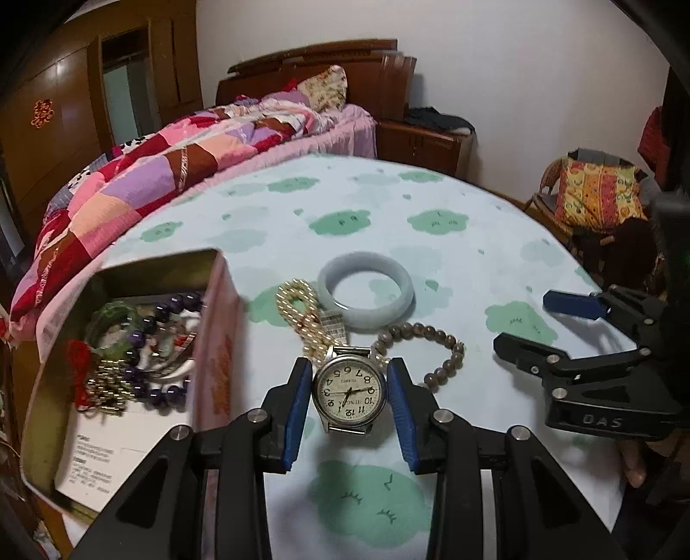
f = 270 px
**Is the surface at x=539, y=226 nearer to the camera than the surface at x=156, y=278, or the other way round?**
The surface at x=156, y=278

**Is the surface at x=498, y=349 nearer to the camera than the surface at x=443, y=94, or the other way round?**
The surface at x=498, y=349

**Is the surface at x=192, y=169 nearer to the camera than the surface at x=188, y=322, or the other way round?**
The surface at x=188, y=322

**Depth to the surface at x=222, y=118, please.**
1082 millimetres

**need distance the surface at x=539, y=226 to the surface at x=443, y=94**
1643 millimetres

